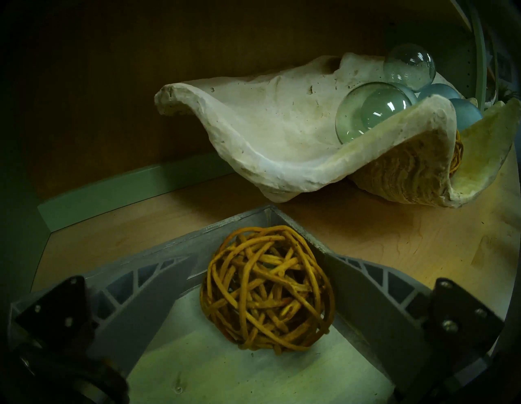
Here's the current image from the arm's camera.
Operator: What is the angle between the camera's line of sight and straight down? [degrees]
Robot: 58
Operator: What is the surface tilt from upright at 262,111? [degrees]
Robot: 41
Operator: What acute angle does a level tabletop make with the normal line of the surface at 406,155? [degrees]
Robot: 32
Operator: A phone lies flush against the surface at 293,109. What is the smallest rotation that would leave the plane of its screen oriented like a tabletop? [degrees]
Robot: 67
